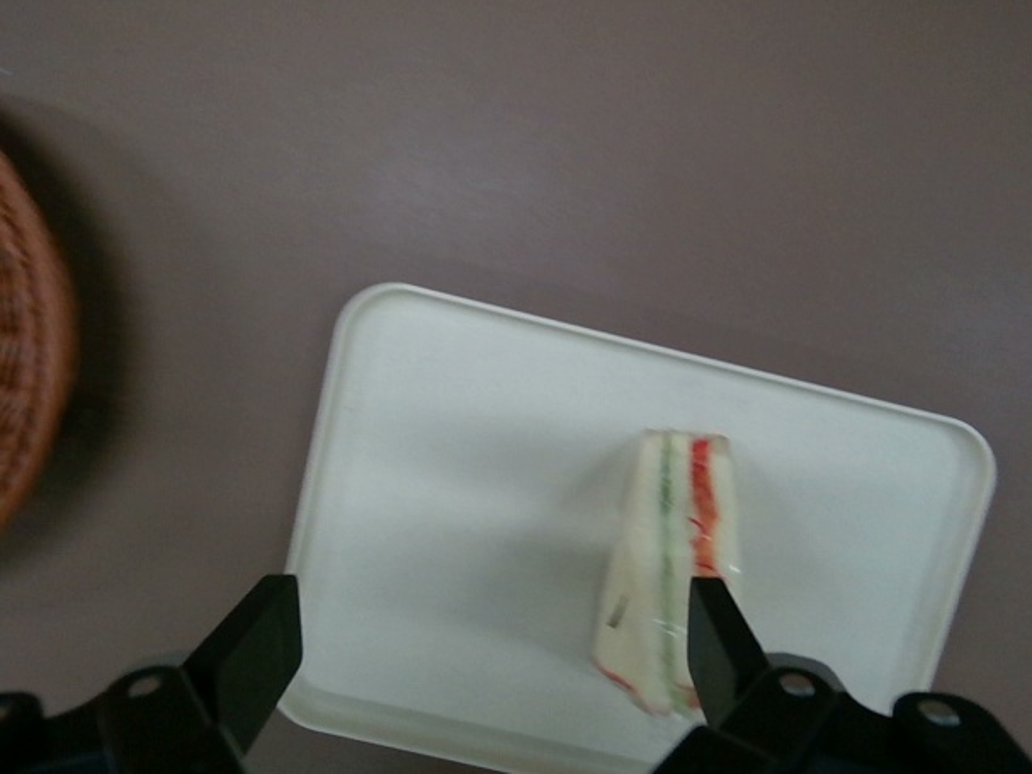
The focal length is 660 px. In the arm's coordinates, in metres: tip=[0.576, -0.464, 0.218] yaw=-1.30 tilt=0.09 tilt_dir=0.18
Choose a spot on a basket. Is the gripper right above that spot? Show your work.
Basket: pixel (36, 290)
Spot straight below the gripper: (522, 439)
Gap right in the picture ≈ -0.227 m
Gap up in the picture ≈ 0.083 m
Picture right, in the arm's axes = (cos(yaw), sin(yaw)) = (cos(-1.30), sin(-1.30)) = (0.267, -0.964)
Picture up, in the arm's axes = (-sin(yaw), cos(yaw)) = (0.964, 0.267)
Move = gap right × picture right + gap up × picture up = -0.227 × (0.267, -0.964) + 0.083 × (0.964, 0.267) = (0.019, 0.241) m
Target = tip + move = (0.576, -0.464) + (0.019, 0.241) = (0.595, -0.223) m
Distance to move = √(0.019² + 0.241²) = 0.242 m
Lined up (within 0.02 m)? 0.242 ≥ 0.02, so no
